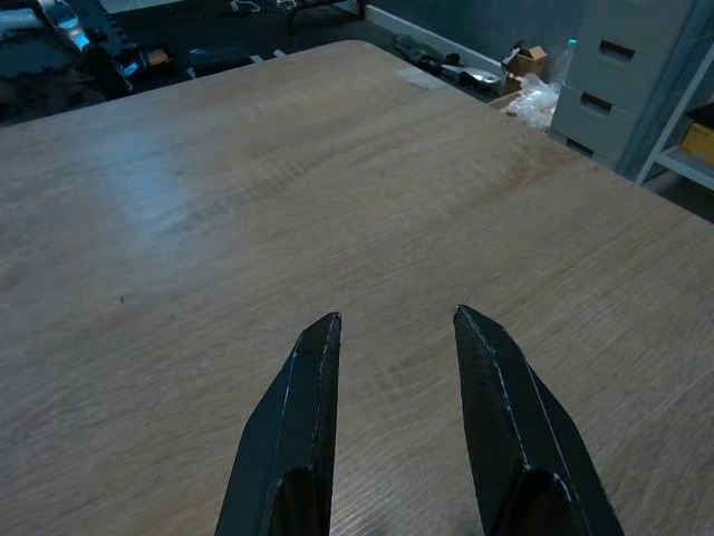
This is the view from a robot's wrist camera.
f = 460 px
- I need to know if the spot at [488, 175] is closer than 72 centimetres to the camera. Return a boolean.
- true
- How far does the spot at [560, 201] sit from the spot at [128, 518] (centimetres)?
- Estimated: 29.1 centimetres.
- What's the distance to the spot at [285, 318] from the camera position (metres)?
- About 0.236 metres.
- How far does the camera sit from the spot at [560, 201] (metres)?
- The depth is 0.302 metres.
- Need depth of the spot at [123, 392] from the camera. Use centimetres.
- Close to 20.9 centimetres.
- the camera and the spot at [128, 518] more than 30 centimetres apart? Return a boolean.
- false
